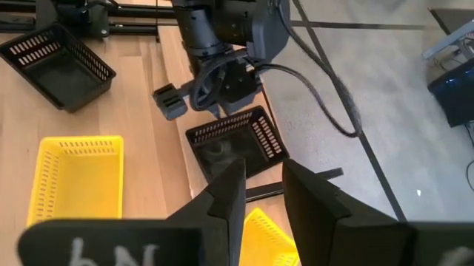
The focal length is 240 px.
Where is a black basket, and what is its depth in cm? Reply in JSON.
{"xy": [64, 70], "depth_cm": 46.8}
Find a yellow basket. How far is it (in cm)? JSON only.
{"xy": [78, 185], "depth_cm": 39.9}
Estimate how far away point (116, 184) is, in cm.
41.8
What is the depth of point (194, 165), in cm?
43.0
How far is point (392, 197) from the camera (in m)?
1.647
